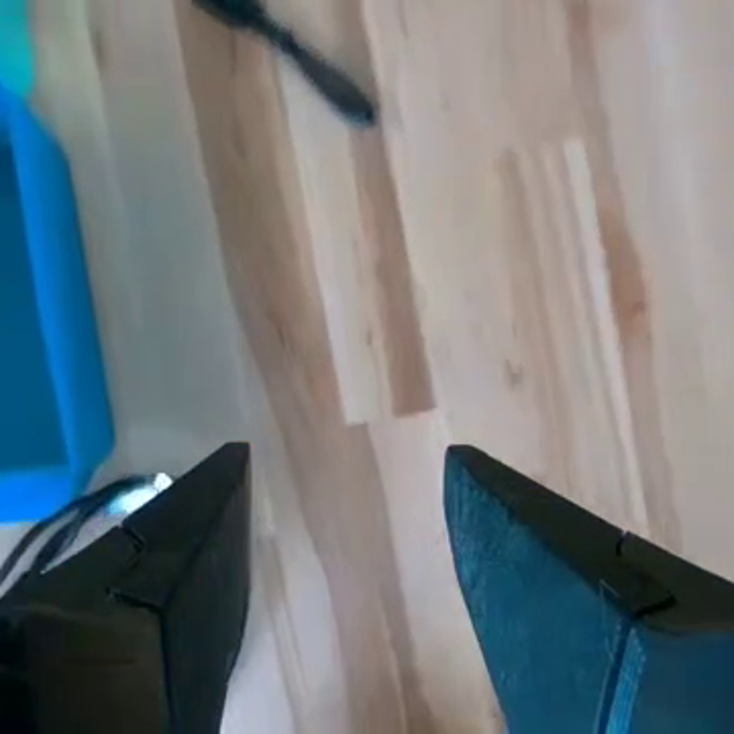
<question>Depth reading at the blue bin at (56, 306) (centimeters)? Format: JSON</question>
<answer>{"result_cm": 27.7}</answer>
<question>From the wrist camera, does the blue bin at (56, 306) show up left or right of the gripper? Format: JSON</question>
<answer>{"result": "left"}</answer>
